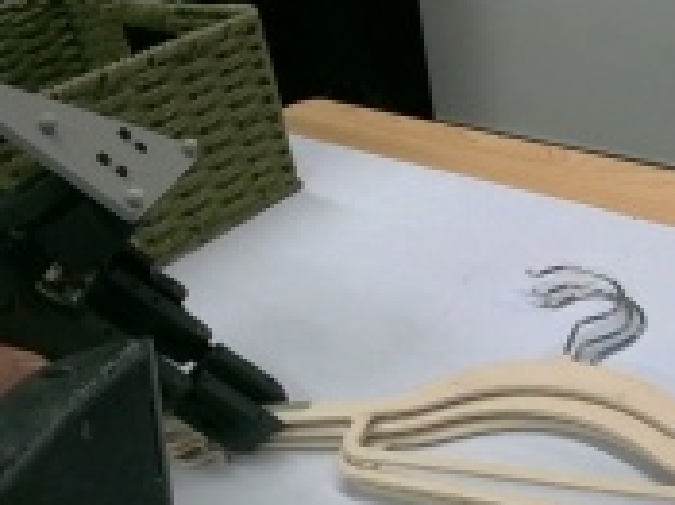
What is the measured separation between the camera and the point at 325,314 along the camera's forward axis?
17.74 inches

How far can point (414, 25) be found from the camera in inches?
68.37

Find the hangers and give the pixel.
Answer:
(530,433)

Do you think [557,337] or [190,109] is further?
[190,109]

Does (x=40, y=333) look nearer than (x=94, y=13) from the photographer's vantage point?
Yes

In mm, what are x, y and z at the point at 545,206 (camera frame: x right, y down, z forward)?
(127, -28, 498)

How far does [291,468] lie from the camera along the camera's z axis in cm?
35.5

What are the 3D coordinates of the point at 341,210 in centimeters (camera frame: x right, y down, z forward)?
(0.5, -2.7, 54.9)

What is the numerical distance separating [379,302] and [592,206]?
0.170 metres

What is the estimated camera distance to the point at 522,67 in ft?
5.834

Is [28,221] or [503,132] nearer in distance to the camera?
[28,221]

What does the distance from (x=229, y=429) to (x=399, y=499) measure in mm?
77

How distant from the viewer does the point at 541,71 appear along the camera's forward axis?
1.743 metres

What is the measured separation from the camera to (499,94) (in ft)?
6.104

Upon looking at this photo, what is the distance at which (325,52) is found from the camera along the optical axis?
163.2cm

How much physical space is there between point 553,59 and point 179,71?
4.431 ft

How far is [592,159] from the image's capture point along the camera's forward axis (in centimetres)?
57.9

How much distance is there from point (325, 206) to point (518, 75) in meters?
1.345
